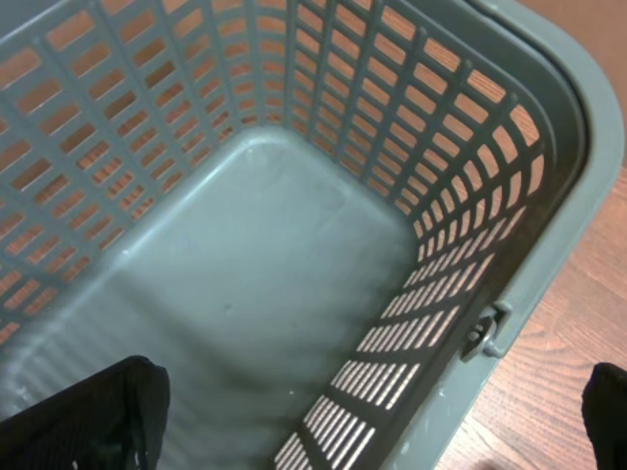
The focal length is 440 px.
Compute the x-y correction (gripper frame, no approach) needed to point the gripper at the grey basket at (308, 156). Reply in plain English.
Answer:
You'd move 69 millimetres left and 71 millimetres down.
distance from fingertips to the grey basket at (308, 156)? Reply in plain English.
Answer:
405 millimetres, roughly.
